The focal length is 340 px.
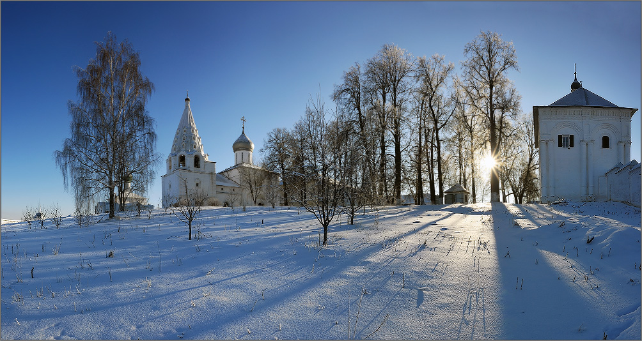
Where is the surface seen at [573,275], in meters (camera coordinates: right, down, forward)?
(3.87, 1.61, 5.14)

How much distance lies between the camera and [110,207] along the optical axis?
13648 mm

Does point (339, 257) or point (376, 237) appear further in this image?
point (376, 237)

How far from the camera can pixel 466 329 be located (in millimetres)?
3533

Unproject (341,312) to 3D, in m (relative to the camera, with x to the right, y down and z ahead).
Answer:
(0.23, 1.64, 3.88)

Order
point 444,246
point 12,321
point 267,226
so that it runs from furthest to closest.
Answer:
point 267,226
point 444,246
point 12,321

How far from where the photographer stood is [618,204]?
19.4 meters

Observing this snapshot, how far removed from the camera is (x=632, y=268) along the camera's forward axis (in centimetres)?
550

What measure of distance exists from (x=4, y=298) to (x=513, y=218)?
14.6 metres

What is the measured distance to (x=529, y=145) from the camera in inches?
1264

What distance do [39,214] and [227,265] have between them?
11.8m

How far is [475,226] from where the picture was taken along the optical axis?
11.0 metres

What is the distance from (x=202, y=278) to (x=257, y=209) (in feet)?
40.4

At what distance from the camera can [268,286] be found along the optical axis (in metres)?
4.61

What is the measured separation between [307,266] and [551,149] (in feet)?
84.0

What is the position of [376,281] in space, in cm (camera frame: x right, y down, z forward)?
(80, 160, 484)

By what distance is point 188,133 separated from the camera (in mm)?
40250

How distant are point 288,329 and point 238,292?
1.14 meters

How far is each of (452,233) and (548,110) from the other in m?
20.9

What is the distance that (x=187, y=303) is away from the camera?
3986 millimetres

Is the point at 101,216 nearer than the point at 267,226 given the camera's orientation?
No

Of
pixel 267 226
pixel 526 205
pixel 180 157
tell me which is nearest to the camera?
pixel 267 226

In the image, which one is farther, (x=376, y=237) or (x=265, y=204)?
(x=265, y=204)
